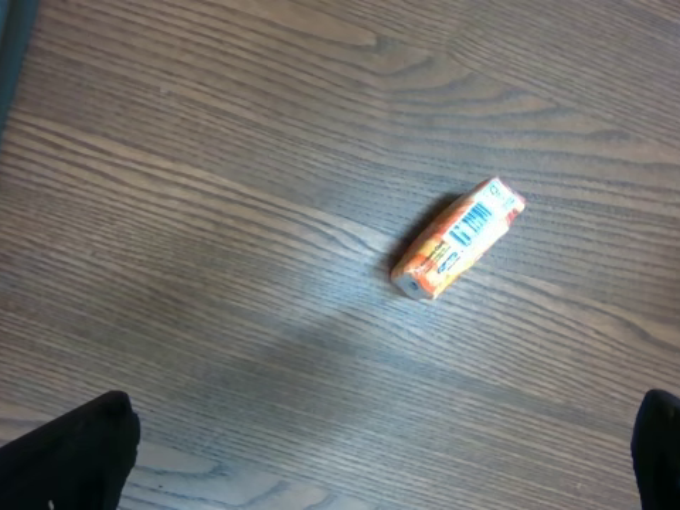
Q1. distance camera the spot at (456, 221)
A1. About 0.246 m.

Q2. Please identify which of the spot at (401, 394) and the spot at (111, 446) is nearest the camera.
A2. The spot at (111, 446).

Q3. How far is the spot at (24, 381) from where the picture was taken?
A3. About 0.269 m.

